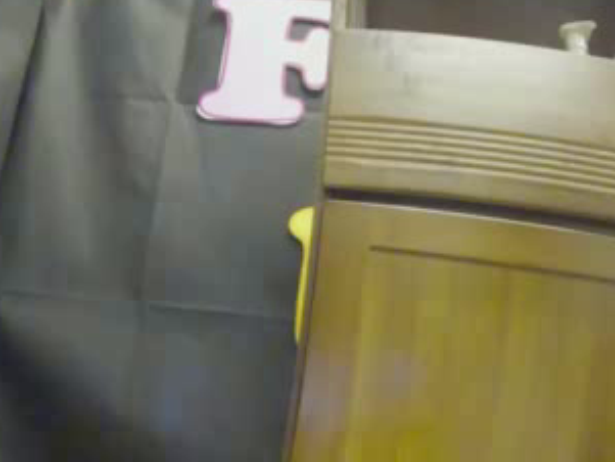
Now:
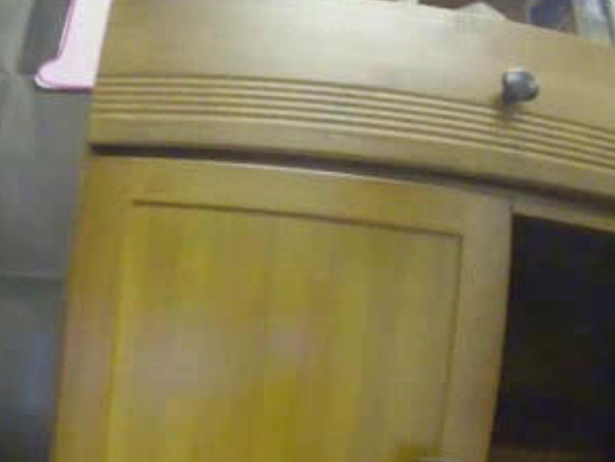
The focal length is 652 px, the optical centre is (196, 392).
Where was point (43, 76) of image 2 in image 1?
[205, 108]
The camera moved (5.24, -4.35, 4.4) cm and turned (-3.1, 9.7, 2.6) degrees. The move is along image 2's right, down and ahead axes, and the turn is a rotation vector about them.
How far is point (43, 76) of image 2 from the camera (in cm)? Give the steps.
In image 1: (205, 108)
Lens distortion: too large to triangulate
Depth ~ 97.2 cm
